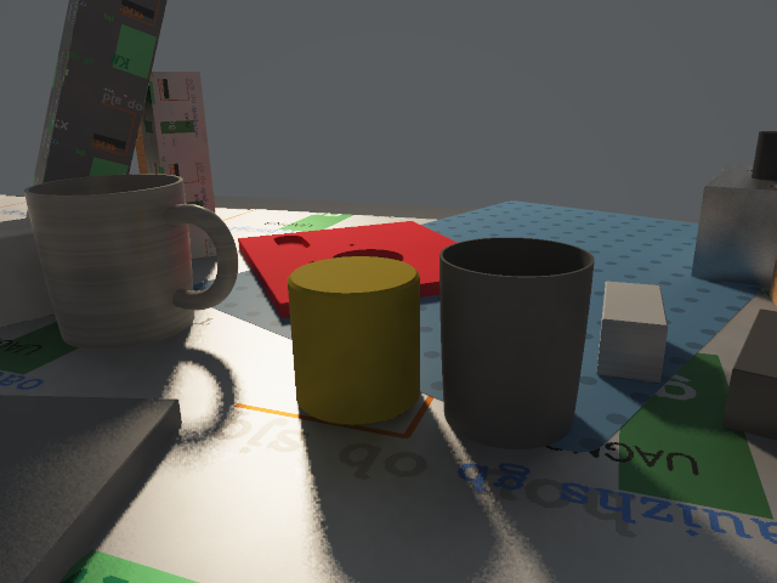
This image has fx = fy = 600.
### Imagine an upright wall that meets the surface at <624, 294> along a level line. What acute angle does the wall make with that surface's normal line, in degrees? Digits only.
0

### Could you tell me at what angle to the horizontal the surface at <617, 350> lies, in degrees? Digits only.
90

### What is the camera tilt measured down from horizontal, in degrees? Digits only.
19

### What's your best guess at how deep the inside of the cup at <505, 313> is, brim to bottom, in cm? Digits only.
5.8

